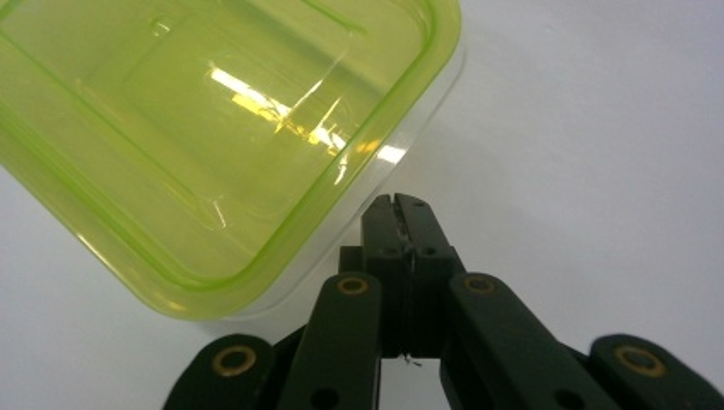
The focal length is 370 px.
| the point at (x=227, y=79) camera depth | 7.8 inches |
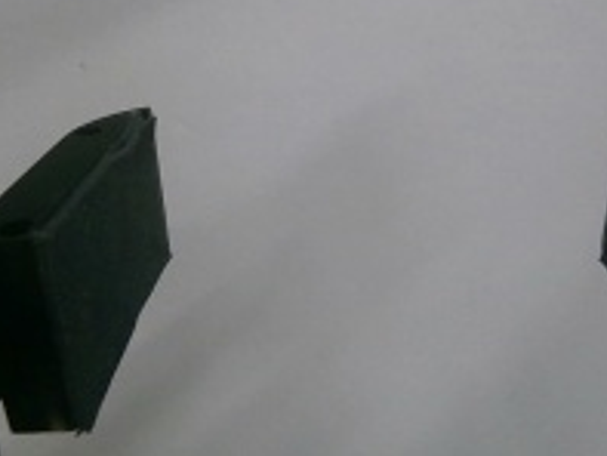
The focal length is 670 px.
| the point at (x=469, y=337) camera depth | 6.3 inches |
